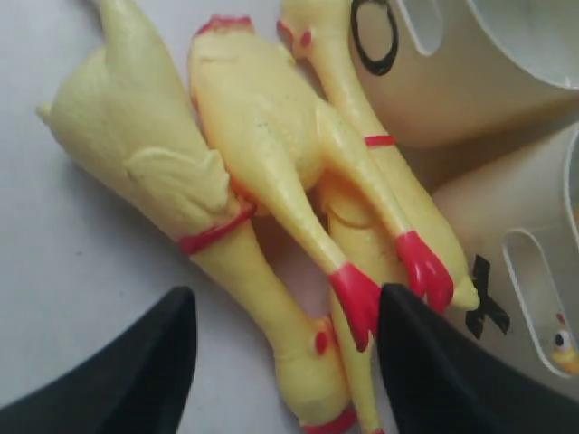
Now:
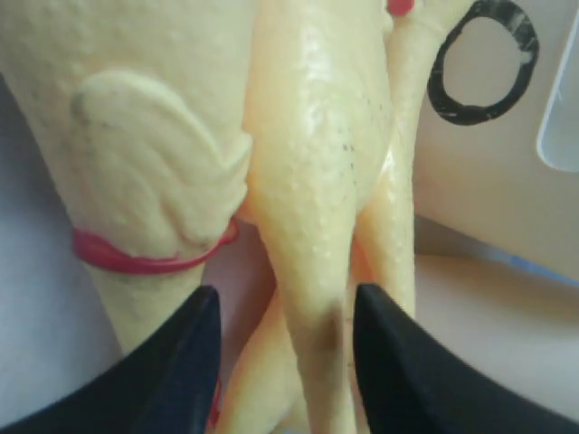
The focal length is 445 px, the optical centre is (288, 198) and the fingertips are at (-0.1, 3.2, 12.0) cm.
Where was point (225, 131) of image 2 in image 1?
[196, 152]
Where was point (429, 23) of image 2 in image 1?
[328, 34]
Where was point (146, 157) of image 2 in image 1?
[166, 180]
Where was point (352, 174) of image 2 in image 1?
[271, 135]
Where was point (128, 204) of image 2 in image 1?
[176, 207]
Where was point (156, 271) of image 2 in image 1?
[213, 239]
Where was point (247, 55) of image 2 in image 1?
[186, 116]
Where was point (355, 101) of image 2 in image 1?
[261, 102]
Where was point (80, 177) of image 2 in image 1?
[155, 208]
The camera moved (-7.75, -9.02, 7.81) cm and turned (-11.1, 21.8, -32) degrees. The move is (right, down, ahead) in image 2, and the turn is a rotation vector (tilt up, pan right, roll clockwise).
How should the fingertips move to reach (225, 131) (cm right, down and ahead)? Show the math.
In image 1: (196, 152)
Lens distortion: small
Corrected for the turn = (196, 152) rotated by (11.1, -21.8, 32) degrees = (70, -54)
Disparity in y = -54 - 131 = -185 px
Pixels from centre = -54 - 198 = -252 px
Depth = (focal length · move down - pixels from centre · move ahead) / disparity = (445 · (-9.02) - (-252) · 7.81) / (-185) = (-4013.9 - (-1968.12)) / (-185) = -2045.78 / (-185) = 11.1 cm
Right of the camera = (x - centre x) · depth / focal length = (225 - 288) · 11.1 / 445 = -1.6 cm
Down from the camera = (y - centre y) · depth / focal length = (131 - 198) · 11.1 / 445 = -1.7 cm
Offset = (right, down, depth) - fingertips = (-1.6, -1.7, 11.1) - (-0.1, 3.2, 12.0) = (-1.5, -4.9, -0.9) cm
Would closing now pinch that exact spot? no
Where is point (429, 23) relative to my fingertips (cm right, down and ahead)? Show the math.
In image 1: (328, 34)
Lens distortion: small
Corrected for the turn = (328, 34) rotated by (11.1, -21.8, 32) degrees = (276, -65)
Disparity in x = 276 - 429 = -153 px
Pixels from centre = 276 - 288 = -12 px
Depth = (focal length · move right - pixels from centre · move ahead) / disparity = (445 · (-7.75) - (-12) · 7.81) / (-153) = (-3448.75 - (-93.72)) / (-153) = -3355.03 / (-153) = 21.9 cm
Right of the camera ≈ 6.9 cm
Down from the camera ≈ -8.5 cm
Offset = (right, down, depth) - fingertips = (6.9, -8.5, 21.9) - (-0.1, 3.2, 12.0) = (7.0, -11.7, 9.9) cm
Would closing now pinch that exact spot? no
